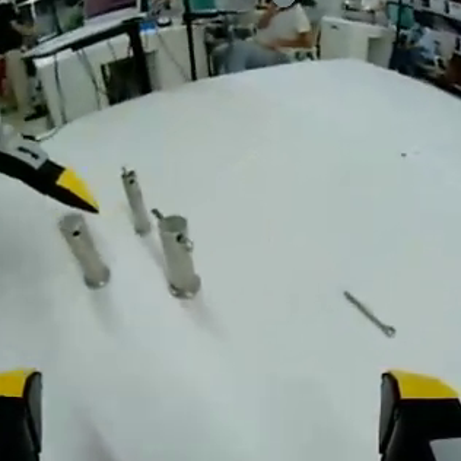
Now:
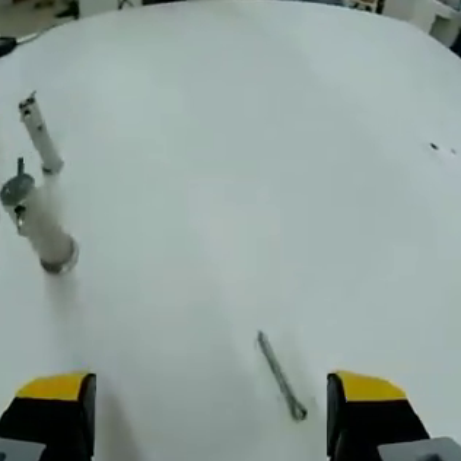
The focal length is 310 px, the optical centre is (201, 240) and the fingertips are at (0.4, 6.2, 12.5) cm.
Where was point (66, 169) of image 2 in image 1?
[155, 229]
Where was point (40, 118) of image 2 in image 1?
[138, 188]
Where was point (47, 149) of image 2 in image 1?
[142, 212]
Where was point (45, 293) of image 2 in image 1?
[185, 315]
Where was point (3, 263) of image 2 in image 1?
[131, 304]
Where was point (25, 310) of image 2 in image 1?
[170, 331]
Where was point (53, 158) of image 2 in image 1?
[145, 220]
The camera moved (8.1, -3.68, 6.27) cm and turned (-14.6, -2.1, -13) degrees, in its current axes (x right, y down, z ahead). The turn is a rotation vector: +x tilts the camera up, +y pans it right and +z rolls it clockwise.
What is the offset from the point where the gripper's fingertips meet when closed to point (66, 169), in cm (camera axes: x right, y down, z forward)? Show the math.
In image 1: (155, 229)
Lens distortion: too large to triangulate
Depth by eye ≈ 21.3 cm
Right of the camera ≈ -10.2 cm
Down from the camera ≈ -5.3 cm
Offset = (right, down, depth) - fingertips = (-10.2, -5.3, 21.3) - (0.4, 6.2, 12.5) = (-10.6, -11.5, 8.8) cm
Between the fingers? no
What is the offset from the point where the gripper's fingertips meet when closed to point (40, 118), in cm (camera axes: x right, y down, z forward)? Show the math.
In image 1: (138, 188)
Lens distortion: too large to triangulate
Depth by eye ≈ 17.3 cm
Right of the camera ≈ -10.6 cm
Down from the camera ≈ -8.0 cm
Offset = (right, down, depth) - fingertips = (-10.6, -8.0, 17.3) - (0.4, 6.2, 12.5) = (-11.0, -14.2, 4.8) cm
Between the fingers? no
